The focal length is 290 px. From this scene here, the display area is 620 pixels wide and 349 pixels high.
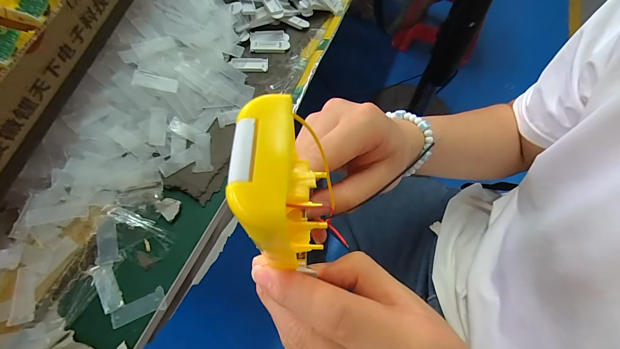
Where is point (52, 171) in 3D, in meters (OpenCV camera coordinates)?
(-0.266, -0.003, 0.303)

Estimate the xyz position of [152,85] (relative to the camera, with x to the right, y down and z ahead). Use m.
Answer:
(-0.183, -0.103, 0.340)

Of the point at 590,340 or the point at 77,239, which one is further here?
the point at 77,239

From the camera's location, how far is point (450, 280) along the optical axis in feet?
1.145

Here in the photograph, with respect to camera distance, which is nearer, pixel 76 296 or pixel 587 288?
pixel 587 288

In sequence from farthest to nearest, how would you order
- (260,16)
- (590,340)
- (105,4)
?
(260,16) → (105,4) → (590,340)

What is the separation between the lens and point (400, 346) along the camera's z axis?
106 millimetres

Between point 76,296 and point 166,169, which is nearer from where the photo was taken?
point 76,296

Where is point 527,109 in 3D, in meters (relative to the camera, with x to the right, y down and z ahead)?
(0.223, -0.066, 0.300)

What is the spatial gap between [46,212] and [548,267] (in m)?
0.458

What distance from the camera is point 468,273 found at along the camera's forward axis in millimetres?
337

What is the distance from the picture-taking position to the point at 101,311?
0.275 meters

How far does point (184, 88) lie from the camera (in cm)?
36.0

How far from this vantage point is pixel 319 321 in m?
0.114

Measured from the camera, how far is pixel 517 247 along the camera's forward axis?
285mm

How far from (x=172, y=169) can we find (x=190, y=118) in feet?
0.228

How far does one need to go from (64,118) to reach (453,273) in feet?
1.536

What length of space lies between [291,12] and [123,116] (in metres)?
0.283

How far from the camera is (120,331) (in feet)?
0.883

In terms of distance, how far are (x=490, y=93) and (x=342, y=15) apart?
151.4 centimetres

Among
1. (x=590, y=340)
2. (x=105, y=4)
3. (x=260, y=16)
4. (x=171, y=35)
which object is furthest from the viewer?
(x=260, y=16)

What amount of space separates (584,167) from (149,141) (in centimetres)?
41.3

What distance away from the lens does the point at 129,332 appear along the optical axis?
0.269 meters
